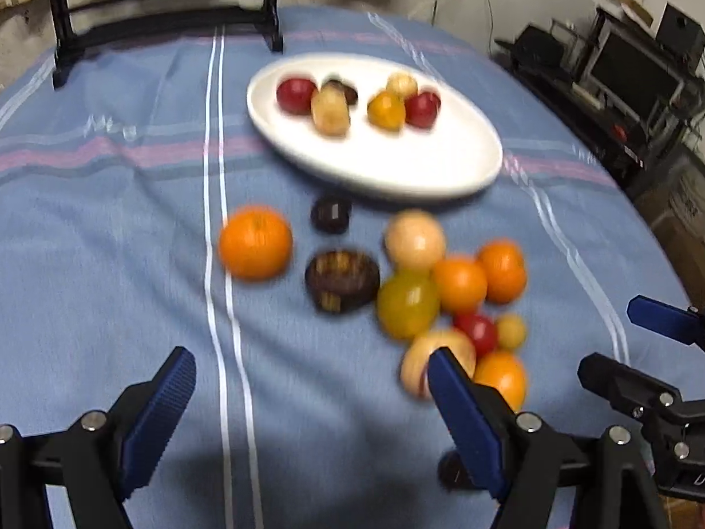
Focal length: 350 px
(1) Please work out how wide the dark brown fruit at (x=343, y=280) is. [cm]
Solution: 4.5
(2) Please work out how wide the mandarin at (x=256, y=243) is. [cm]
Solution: 4.4
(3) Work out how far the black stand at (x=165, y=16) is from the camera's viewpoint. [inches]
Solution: 16.8
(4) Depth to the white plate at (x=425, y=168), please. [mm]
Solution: 312
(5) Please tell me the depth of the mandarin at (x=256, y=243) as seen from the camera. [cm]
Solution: 20.1
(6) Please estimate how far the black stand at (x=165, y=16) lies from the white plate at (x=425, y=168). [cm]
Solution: 46.2
